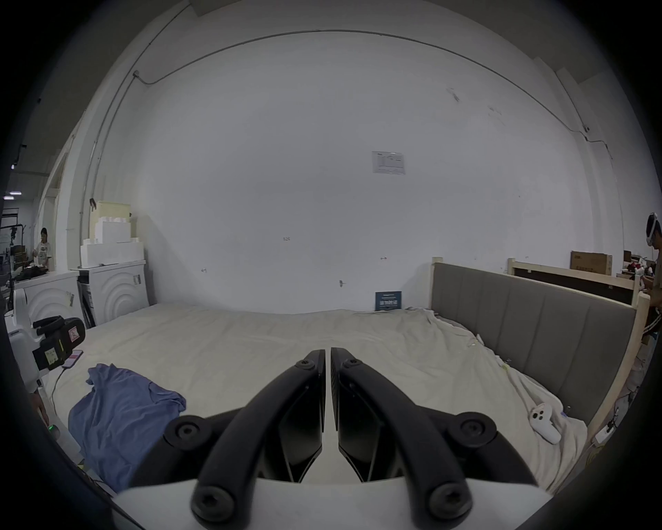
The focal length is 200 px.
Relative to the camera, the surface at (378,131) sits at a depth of 1.12 meters.
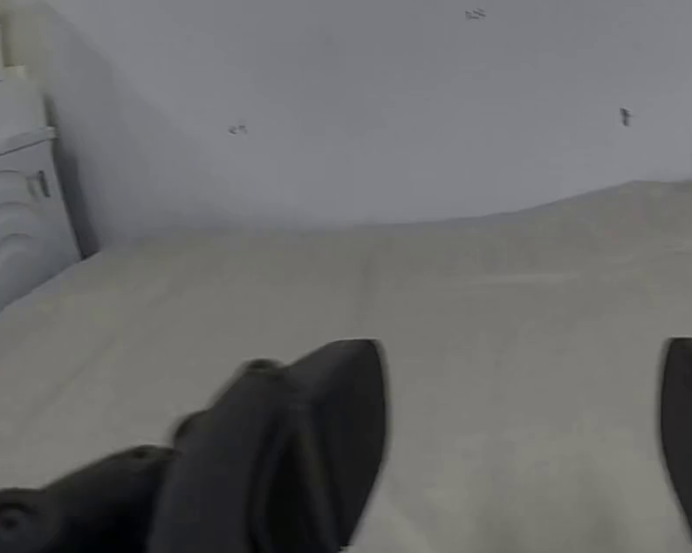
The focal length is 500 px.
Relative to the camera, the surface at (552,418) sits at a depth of 0.48 meters.
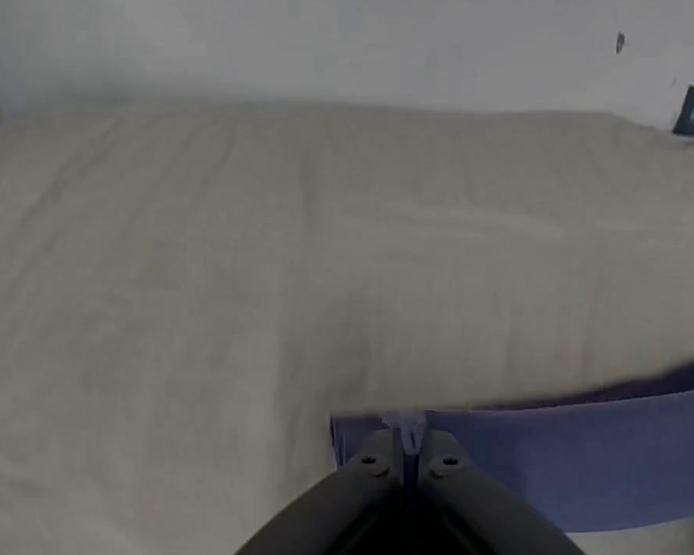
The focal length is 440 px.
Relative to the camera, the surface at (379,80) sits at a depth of 0.82 meters.
